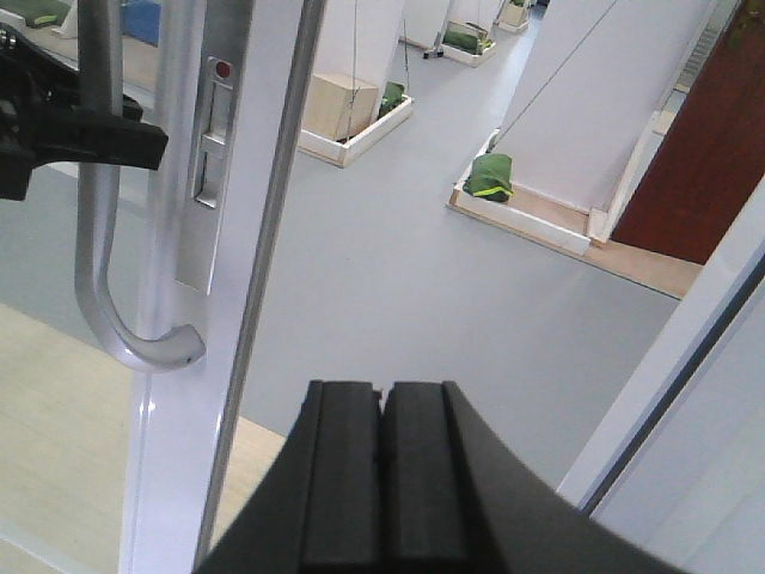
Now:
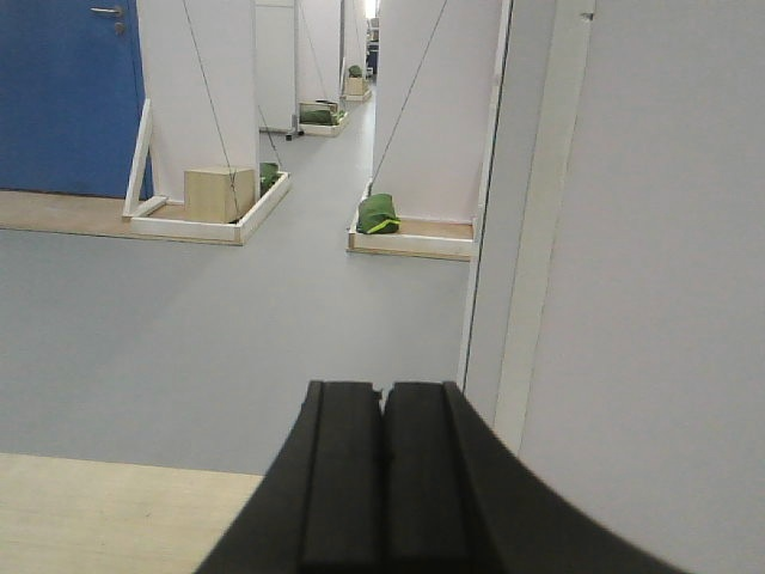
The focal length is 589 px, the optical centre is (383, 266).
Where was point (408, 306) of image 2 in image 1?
[490, 292]
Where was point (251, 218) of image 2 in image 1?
[360, 141]
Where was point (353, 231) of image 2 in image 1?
[459, 188]
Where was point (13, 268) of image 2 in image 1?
hidden
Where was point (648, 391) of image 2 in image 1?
out of view
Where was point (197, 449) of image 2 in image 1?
hidden
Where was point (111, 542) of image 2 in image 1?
[121, 462]
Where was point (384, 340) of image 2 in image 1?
[453, 323]
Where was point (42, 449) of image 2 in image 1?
[89, 334]
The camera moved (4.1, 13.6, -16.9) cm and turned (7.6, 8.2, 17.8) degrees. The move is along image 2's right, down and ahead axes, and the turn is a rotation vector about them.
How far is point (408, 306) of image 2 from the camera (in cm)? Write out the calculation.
Match in image 1: (490, 292)
Lens distortion: small
With the camera's turn undone = (490, 292) rotated by (-7.6, -8.2, -17.8) degrees = (421, 348)
Shift in y = 348 - 306 = 42 px
Pixels from centre = 348 - 266 = 82 px
Depth = (focal length * move down - pixels from centre * move ahead) / shift = (589 * 13.6 - 82 * (-16.9)) / 42 = (8010.4 - (-1385.8)) / 42 = 9396.2 / 42 = 223.7 cm
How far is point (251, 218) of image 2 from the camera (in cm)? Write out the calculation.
Match in image 1: (360, 141)
Lens distortion: small
With the camera's turn undone = (360, 141) rotated by (-7.6, -8.2, -17.8) degrees = (251, 244)
Shift in y = 244 - 218 = 26 px
Pixels from centre = 244 - 266 = -22 px
Depth = (focal length * move down - pixels from centre * move ahead) / shift = (589 * 13.6 - (-22) * (-16.9)) / 26 = (8010.4 - 371.8) / 26 = 7638.6 / 26 = 293.8 cm
